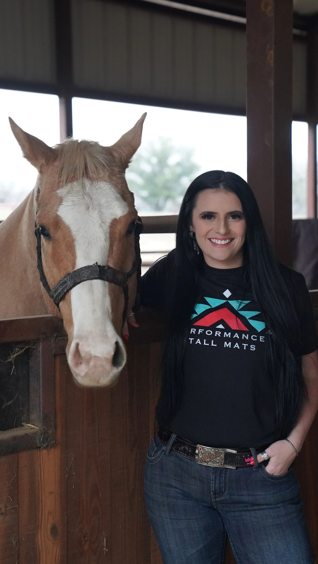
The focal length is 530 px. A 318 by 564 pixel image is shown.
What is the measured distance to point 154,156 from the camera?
809 inches

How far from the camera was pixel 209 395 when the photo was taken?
119cm

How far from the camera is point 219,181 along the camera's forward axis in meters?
1.25

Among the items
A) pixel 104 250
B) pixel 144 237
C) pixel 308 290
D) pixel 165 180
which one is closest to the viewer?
pixel 104 250

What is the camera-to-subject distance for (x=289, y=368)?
3.91ft

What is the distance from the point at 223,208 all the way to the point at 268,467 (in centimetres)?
59

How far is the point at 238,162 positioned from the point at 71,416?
1332 cm

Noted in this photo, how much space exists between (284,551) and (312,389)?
0.37m

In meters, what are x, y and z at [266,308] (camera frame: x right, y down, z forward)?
(0.25, 0.06, 1.20)

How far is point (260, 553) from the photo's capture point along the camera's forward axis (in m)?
1.11

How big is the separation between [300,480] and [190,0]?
5.66 m

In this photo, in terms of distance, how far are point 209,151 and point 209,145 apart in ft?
0.57

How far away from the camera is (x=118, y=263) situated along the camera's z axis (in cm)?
113

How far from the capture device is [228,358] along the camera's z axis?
1.19 meters

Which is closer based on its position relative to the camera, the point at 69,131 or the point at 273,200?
the point at 273,200

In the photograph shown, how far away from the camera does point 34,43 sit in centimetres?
501

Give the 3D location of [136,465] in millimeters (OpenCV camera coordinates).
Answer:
(-58, 464, 1332)

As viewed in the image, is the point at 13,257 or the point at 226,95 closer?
the point at 13,257

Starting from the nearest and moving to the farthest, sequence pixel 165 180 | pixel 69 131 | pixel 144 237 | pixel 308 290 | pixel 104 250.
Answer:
1. pixel 104 250
2. pixel 308 290
3. pixel 69 131
4. pixel 144 237
5. pixel 165 180

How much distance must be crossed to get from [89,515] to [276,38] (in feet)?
4.73

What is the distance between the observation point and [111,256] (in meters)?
1.11

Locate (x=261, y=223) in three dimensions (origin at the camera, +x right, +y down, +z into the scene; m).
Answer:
(0.25, -0.14, 1.26)

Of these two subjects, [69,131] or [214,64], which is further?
[214,64]
